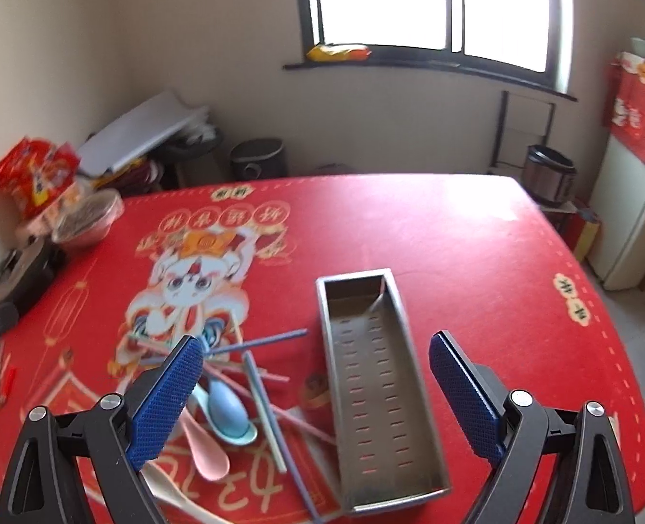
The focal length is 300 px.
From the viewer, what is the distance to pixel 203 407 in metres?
0.284

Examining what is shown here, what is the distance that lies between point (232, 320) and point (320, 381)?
152 mm

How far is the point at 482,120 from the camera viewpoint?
3.892 feet

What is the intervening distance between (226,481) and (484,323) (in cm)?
37.5

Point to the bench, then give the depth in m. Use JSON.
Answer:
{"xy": [462, 248], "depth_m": 0.472}

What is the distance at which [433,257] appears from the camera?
46.1 centimetres

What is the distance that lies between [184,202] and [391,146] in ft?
3.361

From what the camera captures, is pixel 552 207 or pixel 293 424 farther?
pixel 552 207

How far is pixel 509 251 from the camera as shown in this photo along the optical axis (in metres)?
0.458

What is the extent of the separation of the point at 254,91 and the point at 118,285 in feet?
3.446

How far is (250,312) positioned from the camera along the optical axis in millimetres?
406

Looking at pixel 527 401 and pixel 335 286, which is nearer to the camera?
pixel 527 401

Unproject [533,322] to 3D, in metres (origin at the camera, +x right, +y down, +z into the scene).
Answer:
(0.310, 0.089, 0.351)

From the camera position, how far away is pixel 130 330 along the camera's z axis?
0.383m

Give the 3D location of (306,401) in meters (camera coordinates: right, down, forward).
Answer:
(-0.017, 0.157, 0.309)

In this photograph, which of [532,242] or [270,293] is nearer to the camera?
[270,293]

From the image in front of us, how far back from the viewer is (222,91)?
112.6 cm

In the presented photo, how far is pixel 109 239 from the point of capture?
564 mm
